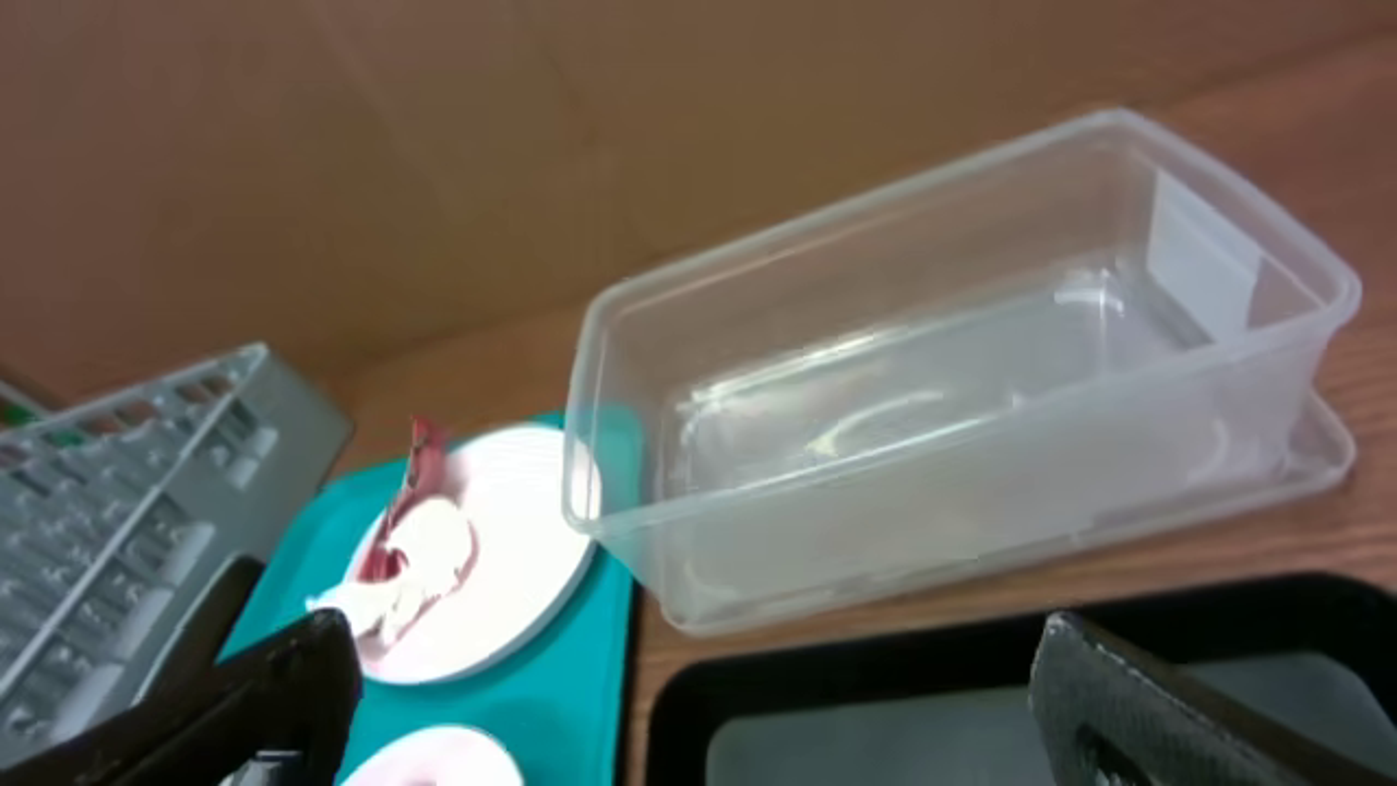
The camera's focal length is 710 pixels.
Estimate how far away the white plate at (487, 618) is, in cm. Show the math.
Actual span ≈ 17.4 cm
Edges: (435, 680), (556, 431)
Span in the image = √((556 − 435)² + (680 − 431)²) = 277 px
Depth = focal length × actual span / span in the image = 710 × 17.4 / 277 = 44.6 cm
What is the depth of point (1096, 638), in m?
0.082
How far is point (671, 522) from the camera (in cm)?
29.7
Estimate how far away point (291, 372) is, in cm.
61.5
